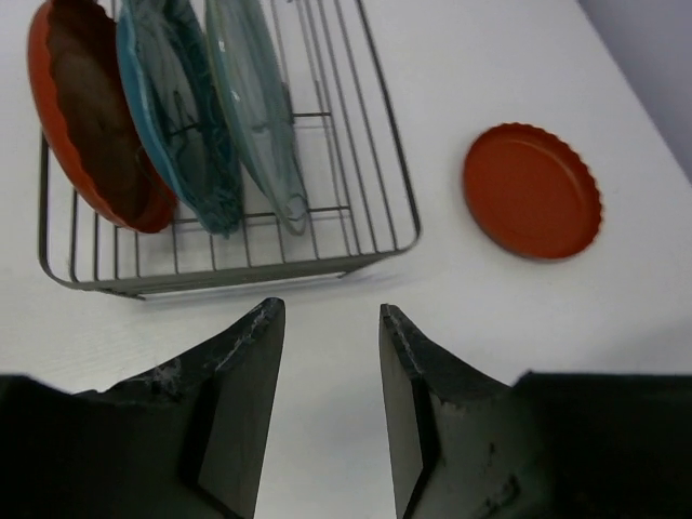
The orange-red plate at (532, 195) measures 6.7 inches across.
